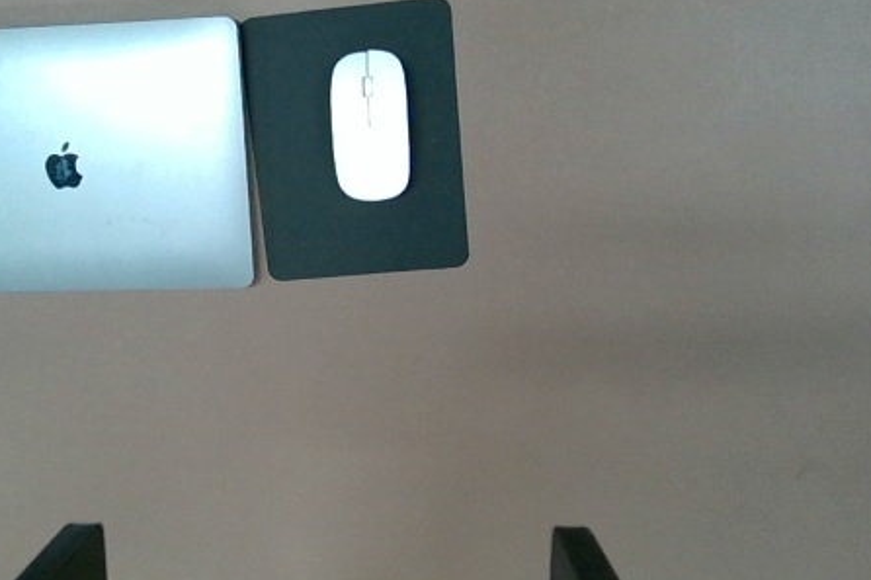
Q1. Length of the mouse at (372,145) (longest side)?
A: 0.115 m
B: 0.055 m
A1. A

Q2. Would you mind estimating how wide the mouse at (372,145) is?
A: 0.031 m
B: 0.104 m
C: 0.017 m
D: 0.057 m
A2. D

Q3. Determine the distance from the mouse at (372,145) to the silver laptop at (67,159).
A: 0.137 m
B: 0.245 m
A3. B

